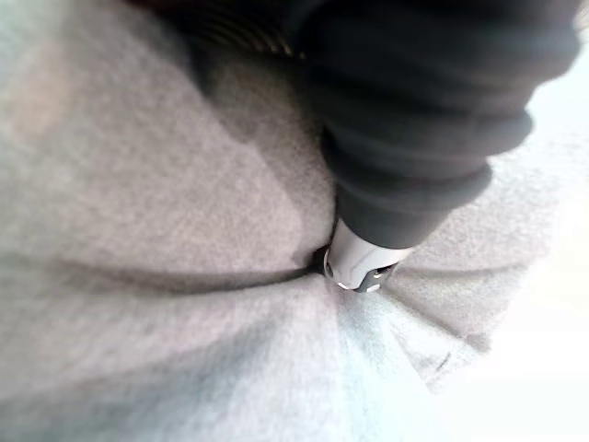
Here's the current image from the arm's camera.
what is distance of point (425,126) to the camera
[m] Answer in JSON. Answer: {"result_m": 0.057}
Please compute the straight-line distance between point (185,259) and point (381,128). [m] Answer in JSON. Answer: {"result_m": 0.057}
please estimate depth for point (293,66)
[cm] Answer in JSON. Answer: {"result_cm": 7.4}
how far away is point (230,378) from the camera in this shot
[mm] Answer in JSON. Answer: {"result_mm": 66}
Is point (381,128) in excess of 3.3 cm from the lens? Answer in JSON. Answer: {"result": true}
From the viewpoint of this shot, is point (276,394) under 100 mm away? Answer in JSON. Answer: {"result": true}
